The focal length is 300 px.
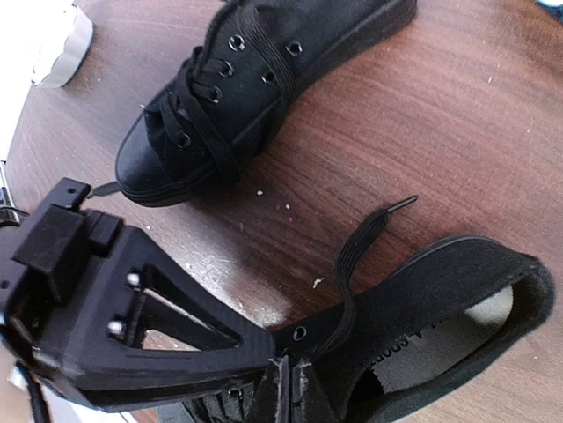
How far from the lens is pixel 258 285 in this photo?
187mm

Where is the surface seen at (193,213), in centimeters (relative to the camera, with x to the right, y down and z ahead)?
(-6.8, 0.3, 21.3)

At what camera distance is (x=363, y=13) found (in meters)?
0.136

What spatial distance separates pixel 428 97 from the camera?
153mm

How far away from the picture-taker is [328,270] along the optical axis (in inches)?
6.68

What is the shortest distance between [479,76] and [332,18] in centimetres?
9.4

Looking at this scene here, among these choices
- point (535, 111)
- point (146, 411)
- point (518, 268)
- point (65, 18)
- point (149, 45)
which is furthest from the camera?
point (65, 18)

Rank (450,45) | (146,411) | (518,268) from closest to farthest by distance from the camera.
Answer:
(518,268) < (450,45) < (146,411)

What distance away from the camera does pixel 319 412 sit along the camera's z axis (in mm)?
60

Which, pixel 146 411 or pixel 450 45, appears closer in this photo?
pixel 450 45

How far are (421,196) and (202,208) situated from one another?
0.146 metres

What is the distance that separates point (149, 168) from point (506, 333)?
20.0 centimetres

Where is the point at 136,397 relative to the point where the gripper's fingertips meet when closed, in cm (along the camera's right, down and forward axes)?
(-6.4, 2.3, 0.4)

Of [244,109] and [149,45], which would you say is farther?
[149,45]

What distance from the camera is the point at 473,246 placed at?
99 millimetres

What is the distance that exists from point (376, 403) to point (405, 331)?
0.034 meters

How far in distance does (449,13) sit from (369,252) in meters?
0.166

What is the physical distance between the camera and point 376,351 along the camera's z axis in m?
0.099

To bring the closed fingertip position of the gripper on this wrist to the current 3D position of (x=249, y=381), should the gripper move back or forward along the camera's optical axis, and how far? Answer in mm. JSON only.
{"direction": "forward", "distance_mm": 26}

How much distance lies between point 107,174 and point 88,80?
166 mm

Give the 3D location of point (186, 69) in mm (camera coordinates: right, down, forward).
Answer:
(-60, -85, 161)

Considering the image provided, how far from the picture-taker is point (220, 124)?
16.2cm

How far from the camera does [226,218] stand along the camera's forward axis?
0.201m

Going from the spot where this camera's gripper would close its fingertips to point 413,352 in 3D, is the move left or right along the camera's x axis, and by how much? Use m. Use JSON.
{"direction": "right", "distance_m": 0.062}

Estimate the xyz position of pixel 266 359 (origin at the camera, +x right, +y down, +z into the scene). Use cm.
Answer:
(-0.8, 6.0, 11.0)

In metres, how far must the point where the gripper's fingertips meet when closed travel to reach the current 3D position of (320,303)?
0.080

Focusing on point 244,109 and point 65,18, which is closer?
point 244,109
